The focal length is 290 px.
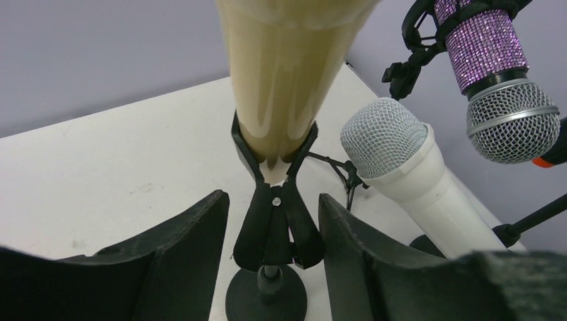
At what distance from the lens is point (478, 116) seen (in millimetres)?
198

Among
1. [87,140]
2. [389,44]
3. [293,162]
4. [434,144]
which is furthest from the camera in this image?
[389,44]

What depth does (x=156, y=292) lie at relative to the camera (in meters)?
0.07

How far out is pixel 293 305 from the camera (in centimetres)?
38.2

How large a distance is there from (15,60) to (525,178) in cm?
84.3

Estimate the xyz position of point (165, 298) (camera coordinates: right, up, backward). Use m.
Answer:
(-0.029, -0.033, -0.070)

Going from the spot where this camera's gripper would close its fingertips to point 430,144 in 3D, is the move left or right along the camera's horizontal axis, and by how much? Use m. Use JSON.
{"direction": "right", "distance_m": 0.085}

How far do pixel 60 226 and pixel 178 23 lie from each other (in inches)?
15.14

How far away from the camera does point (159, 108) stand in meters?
0.58

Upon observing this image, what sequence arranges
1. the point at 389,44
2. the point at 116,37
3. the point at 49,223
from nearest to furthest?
1. the point at 49,223
2. the point at 116,37
3. the point at 389,44

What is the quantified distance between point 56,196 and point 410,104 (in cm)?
69.3

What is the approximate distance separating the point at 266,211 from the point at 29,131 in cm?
60.6

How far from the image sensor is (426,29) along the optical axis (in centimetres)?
23.6

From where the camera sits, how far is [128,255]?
0.219 ft

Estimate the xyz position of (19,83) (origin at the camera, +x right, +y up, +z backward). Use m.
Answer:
(-0.429, 0.132, -0.466)

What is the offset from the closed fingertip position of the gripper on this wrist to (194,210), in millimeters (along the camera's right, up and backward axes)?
(-29, -1, 39)

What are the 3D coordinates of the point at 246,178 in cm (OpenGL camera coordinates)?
(-6.1, -2.6, -50.2)

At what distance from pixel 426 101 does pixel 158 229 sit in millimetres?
631

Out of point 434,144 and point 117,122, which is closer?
point 434,144

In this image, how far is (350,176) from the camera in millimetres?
463

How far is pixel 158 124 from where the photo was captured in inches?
21.85

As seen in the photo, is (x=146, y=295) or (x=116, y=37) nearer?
(x=146, y=295)

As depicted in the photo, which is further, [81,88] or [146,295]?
[81,88]

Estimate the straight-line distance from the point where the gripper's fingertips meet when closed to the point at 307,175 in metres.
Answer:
0.37

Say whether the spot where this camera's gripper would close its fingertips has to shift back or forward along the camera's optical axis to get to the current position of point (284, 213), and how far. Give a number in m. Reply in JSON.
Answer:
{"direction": "back", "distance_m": 0.020}

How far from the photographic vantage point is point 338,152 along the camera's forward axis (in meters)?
0.55

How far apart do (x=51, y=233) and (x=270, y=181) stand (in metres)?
0.45
